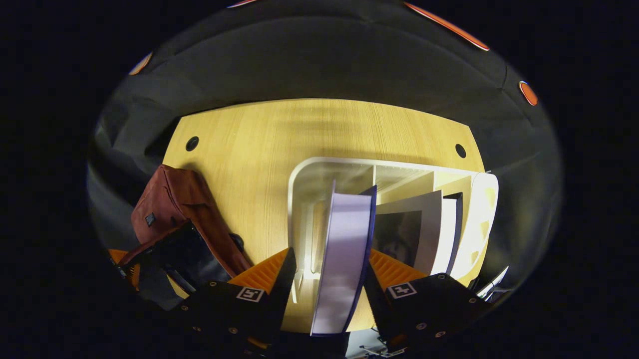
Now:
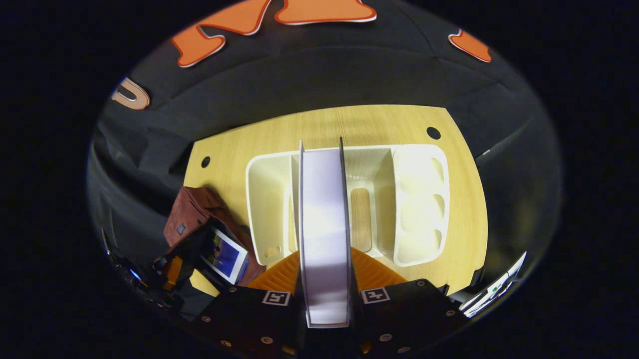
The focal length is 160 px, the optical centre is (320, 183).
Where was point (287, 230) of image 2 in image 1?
[305, 251]
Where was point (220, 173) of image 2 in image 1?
[210, 160]
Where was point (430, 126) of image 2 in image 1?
[457, 143]
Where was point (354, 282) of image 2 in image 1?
on the gripper
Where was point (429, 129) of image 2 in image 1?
[457, 146]
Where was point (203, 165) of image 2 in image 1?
[189, 148]
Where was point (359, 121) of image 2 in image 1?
[396, 124]
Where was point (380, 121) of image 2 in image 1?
[416, 130]
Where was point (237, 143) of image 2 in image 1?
[238, 124]
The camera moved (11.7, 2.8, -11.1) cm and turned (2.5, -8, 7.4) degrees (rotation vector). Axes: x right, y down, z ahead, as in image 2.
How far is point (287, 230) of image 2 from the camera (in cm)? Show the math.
Same point in image 1: (305, 251)
Lens distortion: too large to triangulate
Depth by eye ≈ 39.7 cm
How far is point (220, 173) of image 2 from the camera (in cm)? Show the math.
Same point in image 1: (210, 160)
Lens distortion: too large to triangulate
Depth by eye ≈ 49.8 cm
